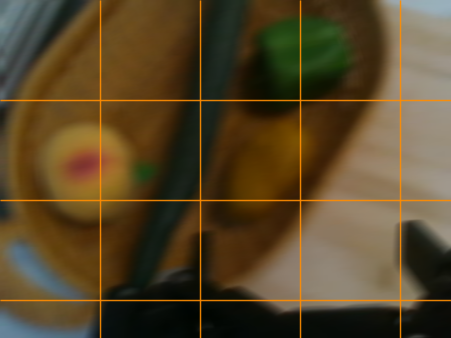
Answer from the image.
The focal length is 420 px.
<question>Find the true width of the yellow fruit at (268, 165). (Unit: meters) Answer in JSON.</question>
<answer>{"result_m": 0.053}</answer>
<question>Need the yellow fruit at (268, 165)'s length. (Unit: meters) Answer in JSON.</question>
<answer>{"result_m": 0.094}</answer>
